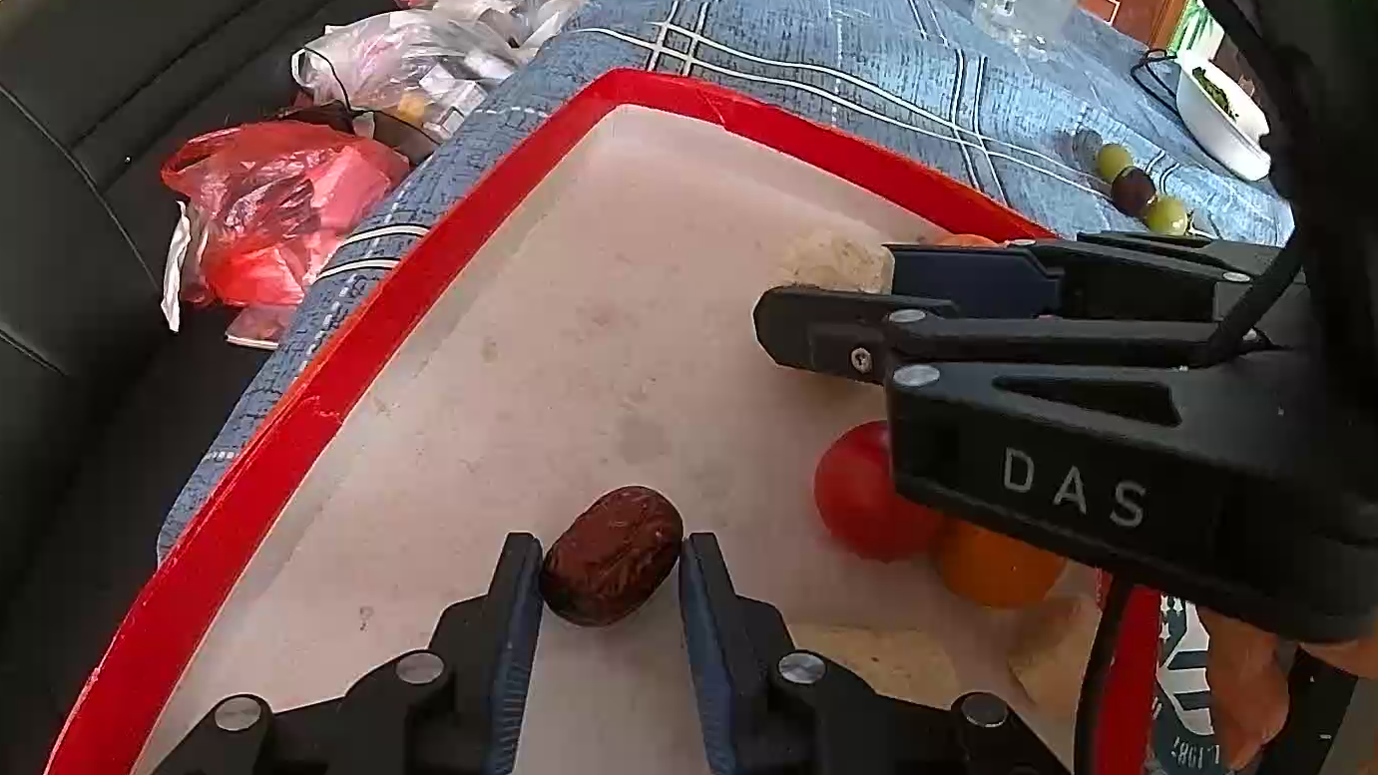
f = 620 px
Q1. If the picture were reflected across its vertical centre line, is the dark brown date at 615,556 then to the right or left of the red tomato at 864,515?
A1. right

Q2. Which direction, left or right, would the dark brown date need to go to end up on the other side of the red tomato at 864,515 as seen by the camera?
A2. right

